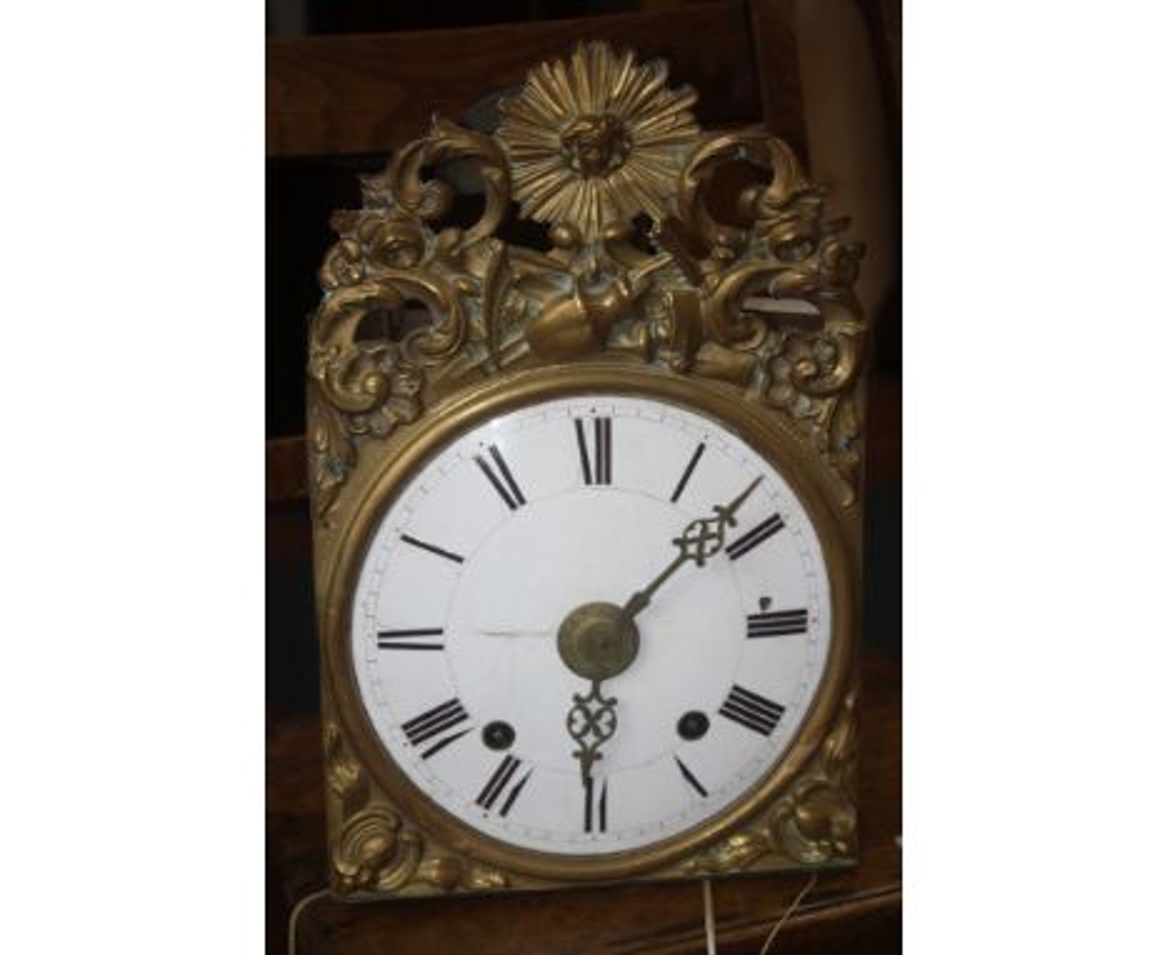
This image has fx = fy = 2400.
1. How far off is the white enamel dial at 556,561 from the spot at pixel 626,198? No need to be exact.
7 inches.
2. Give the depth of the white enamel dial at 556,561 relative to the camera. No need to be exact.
46 inches.
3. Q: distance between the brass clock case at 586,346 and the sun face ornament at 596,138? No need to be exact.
4 inches.
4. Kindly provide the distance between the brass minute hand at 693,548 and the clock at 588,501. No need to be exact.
2 inches.
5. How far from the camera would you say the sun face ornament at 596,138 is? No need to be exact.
45 inches.
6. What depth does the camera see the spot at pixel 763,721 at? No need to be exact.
47 inches.
